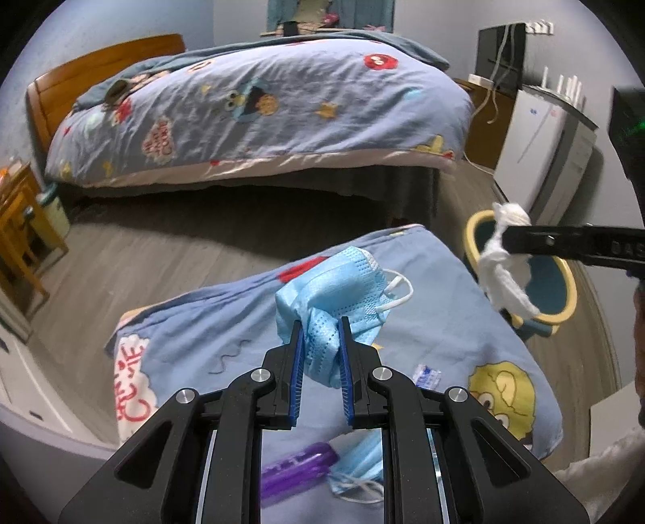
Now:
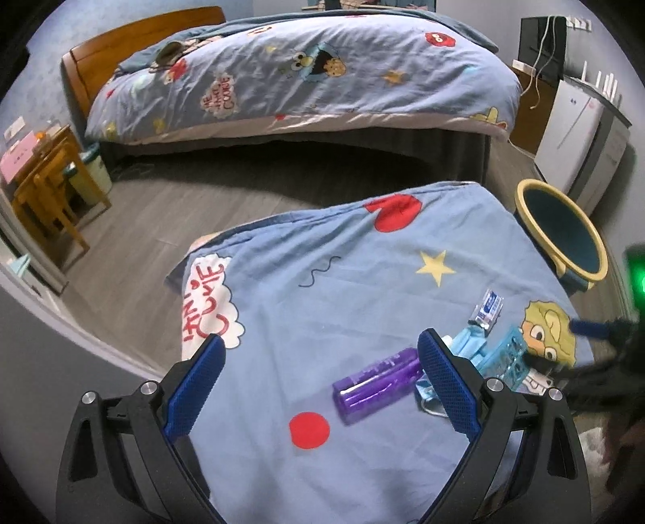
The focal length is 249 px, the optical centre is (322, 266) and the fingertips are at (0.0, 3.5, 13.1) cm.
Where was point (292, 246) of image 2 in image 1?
[201, 330]
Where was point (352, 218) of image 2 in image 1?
[264, 293]
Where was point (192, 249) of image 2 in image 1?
[119, 326]
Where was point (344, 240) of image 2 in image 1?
[253, 321]
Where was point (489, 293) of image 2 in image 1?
[421, 369]
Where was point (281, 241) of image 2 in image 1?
[192, 323]
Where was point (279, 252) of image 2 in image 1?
[190, 337]
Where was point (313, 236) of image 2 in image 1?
[222, 317]
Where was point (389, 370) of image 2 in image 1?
[292, 467]
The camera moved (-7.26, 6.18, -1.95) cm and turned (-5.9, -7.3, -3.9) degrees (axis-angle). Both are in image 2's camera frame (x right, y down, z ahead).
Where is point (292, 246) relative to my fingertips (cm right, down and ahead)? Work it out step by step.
Match in image 1: (201, 330)
Lens distortion: too large to triangulate
Estimated depth ≈ 30.0 cm
Right of the camera = (x − centre x) × depth / focal length = (292 − 322) × 30.0 / 249 = -3.6 cm
Down from the camera = (y − centre y) × depth / focal length = (246 − 266) × 30.0 / 249 = -2.4 cm
From the fingertips = (right, down, depth) − fingertips = (-3.6, -2.4, 30.0) − (0.0, 3.5, 13.1) = (-3.6, -5.9, 16.9) cm
Between the fingers? no
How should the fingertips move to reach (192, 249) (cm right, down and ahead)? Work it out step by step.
Match in image 1: (119, 326)
Lens distortion: too large to triangulate
Estimated depth ≈ 31.6 cm
Right of the camera ≈ -18.4 cm
Down from the camera ≈ -2.4 cm
From the fingertips = (right, down, depth) − fingertips = (-18.4, -2.4, 31.6) − (0.0, 3.5, 13.1) = (-18.4, -5.9, 18.5) cm
Between the fingers? no
